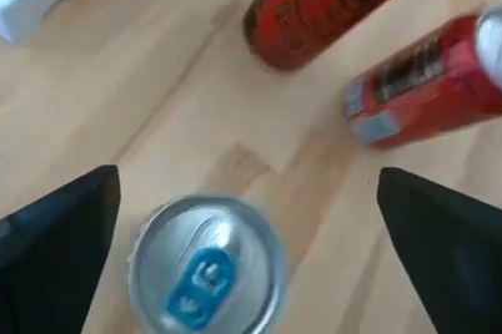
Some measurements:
**Question:** If this photo were printed on clear film and viewed from the back, would the blue pull-tab @ (205, 283) be on the left or right of the red cola can @ (468, 74)?
**Answer:** right

**Question:** Someone behind the camera has a finger on the red cola can @ (468, 74). Should I tell them to slide it right or left to reach the blue pull-tab @ (205, 283)?
**Answer:** left

**Question:** Is it true that the blue pull-tab @ (205, 283) is closer to the camera than the red cola can @ (468, 74)?
**Answer:** yes

